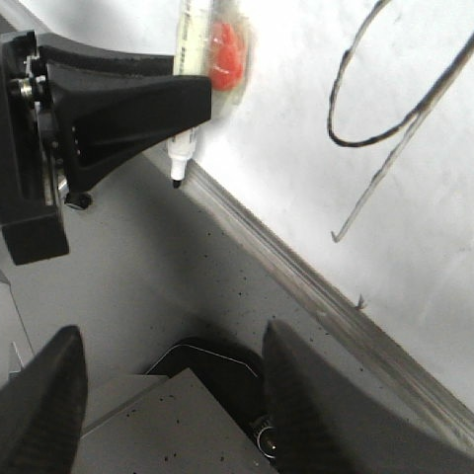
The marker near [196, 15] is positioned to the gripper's right.
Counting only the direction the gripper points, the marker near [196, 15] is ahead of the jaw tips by 12.8 centimeters.
